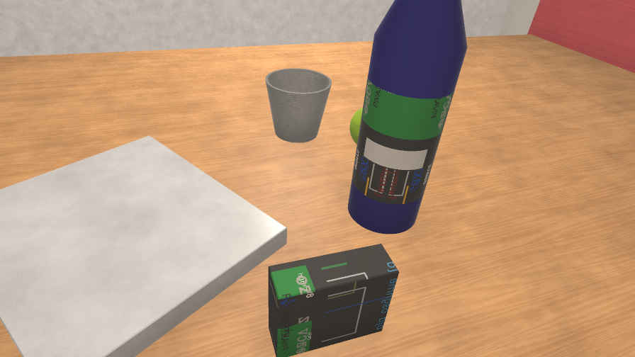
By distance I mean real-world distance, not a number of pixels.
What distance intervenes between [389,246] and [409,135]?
11.7cm

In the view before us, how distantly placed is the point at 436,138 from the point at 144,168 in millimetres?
306

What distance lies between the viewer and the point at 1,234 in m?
0.328

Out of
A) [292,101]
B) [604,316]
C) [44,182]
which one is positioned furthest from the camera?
[292,101]

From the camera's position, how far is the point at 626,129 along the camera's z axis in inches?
25.40

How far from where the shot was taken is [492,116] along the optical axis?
64.9cm

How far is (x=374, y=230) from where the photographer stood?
39.7 centimetres

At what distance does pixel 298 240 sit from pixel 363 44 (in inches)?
27.01

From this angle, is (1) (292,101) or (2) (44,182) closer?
(2) (44,182)

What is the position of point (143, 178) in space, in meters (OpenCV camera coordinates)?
(-0.183, 0.000, 0.405)

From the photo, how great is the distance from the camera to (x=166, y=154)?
44.6cm

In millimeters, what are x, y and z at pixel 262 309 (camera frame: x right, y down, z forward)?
(-45, 106, 314)

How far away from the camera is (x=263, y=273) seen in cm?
34.3

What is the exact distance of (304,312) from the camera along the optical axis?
25.5 centimetres

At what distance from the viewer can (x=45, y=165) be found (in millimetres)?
449

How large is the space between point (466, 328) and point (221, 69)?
614 millimetres

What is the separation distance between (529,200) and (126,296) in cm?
43.7

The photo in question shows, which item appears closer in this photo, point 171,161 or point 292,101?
point 171,161

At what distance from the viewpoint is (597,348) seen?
1.007 feet

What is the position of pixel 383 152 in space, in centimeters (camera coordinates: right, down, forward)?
(5.9, -2.3, 34.5)

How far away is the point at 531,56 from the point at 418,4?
829 millimetres

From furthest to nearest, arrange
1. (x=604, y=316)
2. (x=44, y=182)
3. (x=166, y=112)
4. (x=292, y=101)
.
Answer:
(x=166, y=112), (x=292, y=101), (x=44, y=182), (x=604, y=316)
